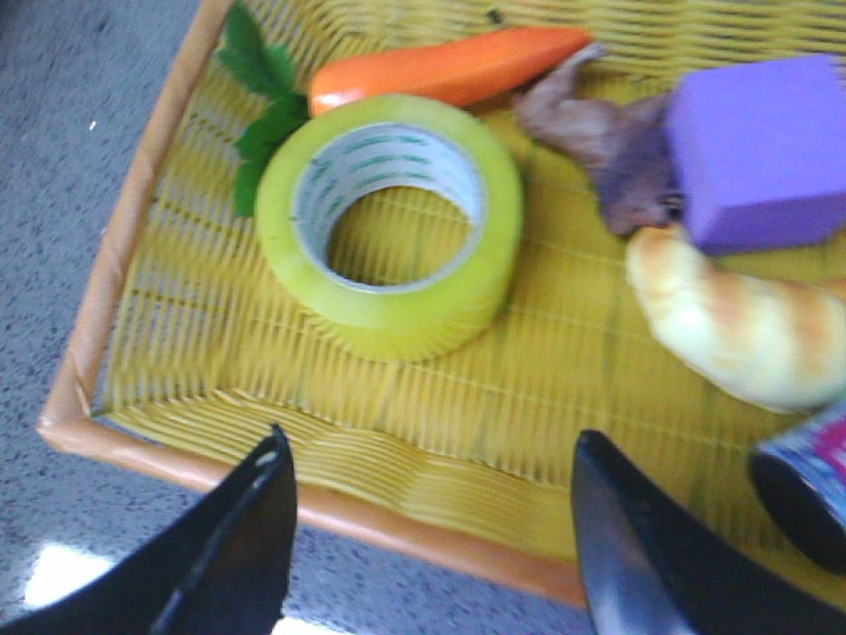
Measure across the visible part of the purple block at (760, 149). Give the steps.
Real span ≈ 7.7 cm
Edge pixels: (749, 63), (774, 247)
Span in pixels = √((774 - 749)² + (247 - 63)²) = 186 px
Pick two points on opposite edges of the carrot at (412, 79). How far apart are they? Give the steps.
Real span ≈ 13.2 cm
Edge pixels: (309, 98), (575, 51)
Span in pixels = √((575 - 309)² + (98 - 51)²) = 270 px
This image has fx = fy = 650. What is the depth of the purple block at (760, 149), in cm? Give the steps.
Distance from the camera = focal length × real span / span in pixels = 650 × 7.7 / 186 = 26.9 cm
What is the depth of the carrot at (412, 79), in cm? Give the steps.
Distance from the camera = focal length × real span / span in pixels = 650 × 13.2 / 270 = 31.8 cm
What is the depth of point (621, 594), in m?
0.089
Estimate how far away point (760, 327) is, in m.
0.250
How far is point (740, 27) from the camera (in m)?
0.311
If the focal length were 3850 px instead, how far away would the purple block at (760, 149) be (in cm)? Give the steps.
Distance from the camera = focal length × real span / span in pixels = 3850 × 7.7 / 186 = 159.4 cm
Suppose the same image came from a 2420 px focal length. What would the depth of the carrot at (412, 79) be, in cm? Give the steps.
Distance from the camera = focal length × real span / span in pixels = 2420 × 13.2 / 270 = 118.3 cm
